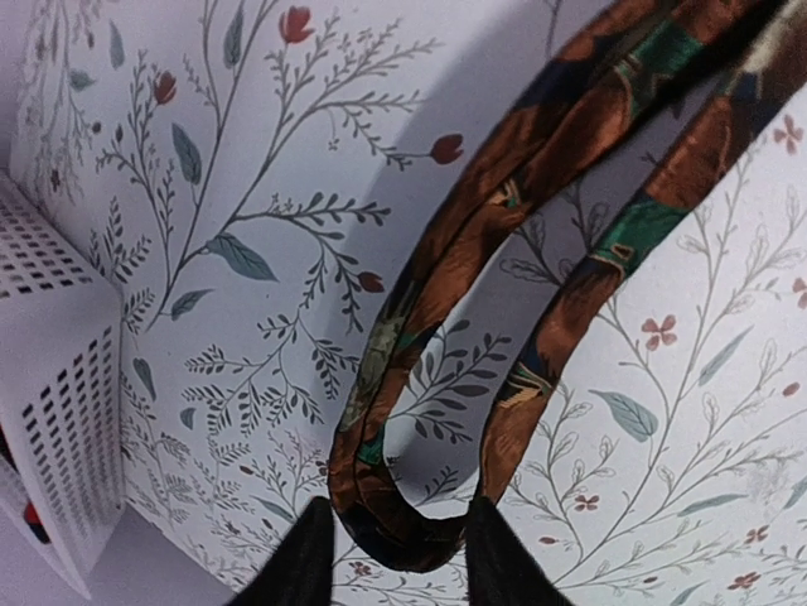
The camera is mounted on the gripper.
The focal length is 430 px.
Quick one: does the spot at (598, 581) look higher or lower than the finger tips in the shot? lower
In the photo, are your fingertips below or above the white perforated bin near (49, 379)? below
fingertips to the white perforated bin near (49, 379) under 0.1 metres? no
